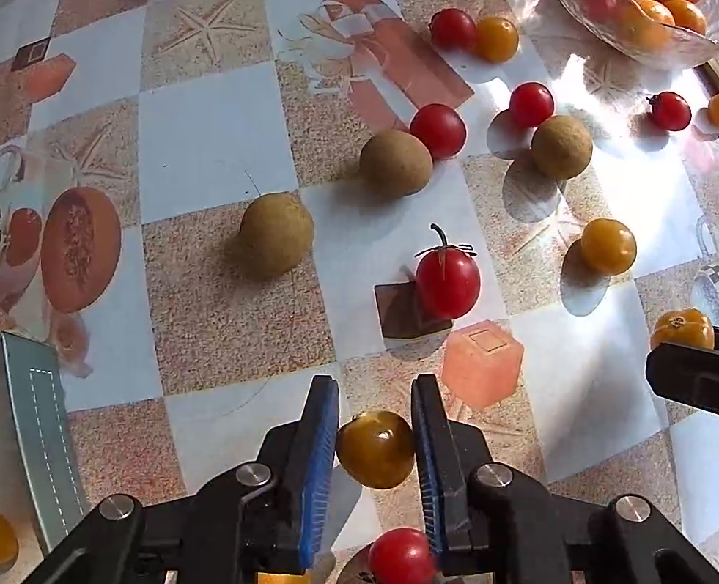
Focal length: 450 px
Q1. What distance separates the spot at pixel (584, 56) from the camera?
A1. Roughly 0.192 metres

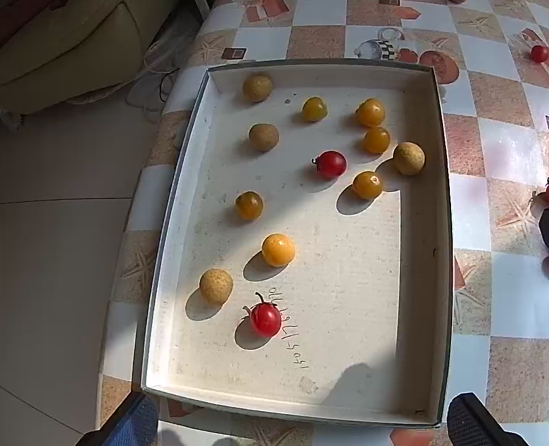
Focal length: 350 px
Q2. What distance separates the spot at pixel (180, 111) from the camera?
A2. Roughly 0.349 metres

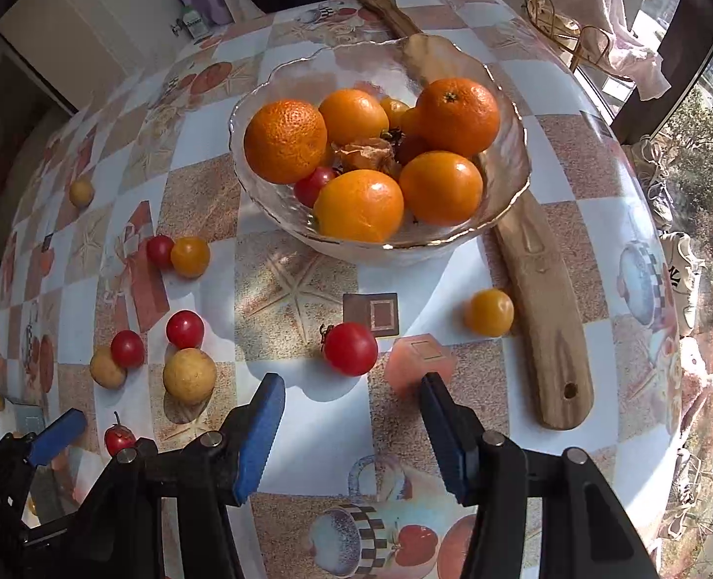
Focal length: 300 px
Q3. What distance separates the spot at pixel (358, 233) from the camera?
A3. Roughly 0.113 metres

